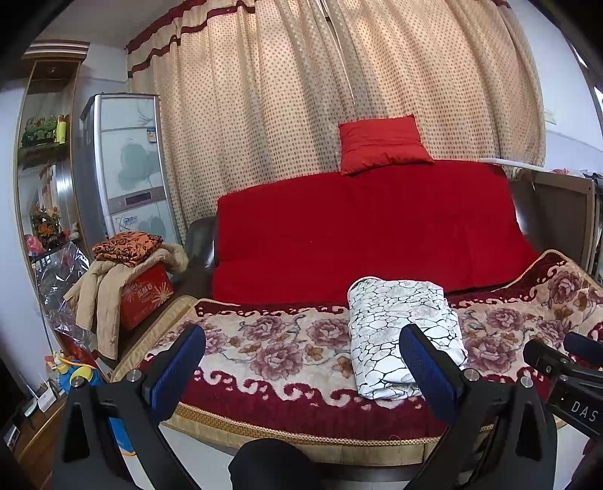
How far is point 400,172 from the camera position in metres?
0.819

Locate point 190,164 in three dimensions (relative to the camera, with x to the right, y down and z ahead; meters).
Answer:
(-0.671, -0.579, 1.221)

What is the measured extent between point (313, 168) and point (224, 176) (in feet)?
1.696

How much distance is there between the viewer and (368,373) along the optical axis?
0.347 metres

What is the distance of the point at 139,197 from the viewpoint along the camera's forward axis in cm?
107.4

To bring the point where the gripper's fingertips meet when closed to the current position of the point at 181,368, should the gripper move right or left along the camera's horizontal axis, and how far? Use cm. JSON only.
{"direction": "left", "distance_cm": 5.2}

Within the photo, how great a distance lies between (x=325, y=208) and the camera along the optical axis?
2.989ft

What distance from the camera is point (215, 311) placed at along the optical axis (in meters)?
0.875

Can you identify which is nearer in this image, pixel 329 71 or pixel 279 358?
pixel 279 358

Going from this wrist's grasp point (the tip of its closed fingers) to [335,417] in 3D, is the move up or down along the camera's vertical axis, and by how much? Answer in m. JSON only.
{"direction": "down", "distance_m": 0.268}

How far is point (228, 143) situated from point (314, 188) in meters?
0.608

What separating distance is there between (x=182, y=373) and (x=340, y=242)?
2.659 feet

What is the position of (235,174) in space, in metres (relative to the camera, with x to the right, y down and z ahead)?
(-0.363, -0.477, 1.204)

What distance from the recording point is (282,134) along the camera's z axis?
3.522ft

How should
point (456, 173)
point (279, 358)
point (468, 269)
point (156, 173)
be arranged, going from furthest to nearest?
point (156, 173), point (456, 173), point (468, 269), point (279, 358)

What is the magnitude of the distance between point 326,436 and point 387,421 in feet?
0.393

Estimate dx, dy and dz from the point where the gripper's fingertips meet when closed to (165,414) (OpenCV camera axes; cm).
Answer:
(-5.2, 2.6, -6.7)

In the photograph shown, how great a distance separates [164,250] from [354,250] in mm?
782

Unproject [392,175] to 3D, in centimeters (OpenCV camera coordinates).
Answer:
(36.6, -33.3, 83.1)

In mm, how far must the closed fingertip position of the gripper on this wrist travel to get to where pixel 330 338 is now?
500

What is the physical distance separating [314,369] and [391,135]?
994mm

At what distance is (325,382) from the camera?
446 mm

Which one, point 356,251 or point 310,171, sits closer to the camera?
point 356,251

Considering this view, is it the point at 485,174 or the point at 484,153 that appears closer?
the point at 485,174

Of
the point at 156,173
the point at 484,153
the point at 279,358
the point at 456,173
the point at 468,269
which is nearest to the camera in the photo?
the point at 279,358

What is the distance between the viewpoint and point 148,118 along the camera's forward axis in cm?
102.6

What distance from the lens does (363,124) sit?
3.231 feet
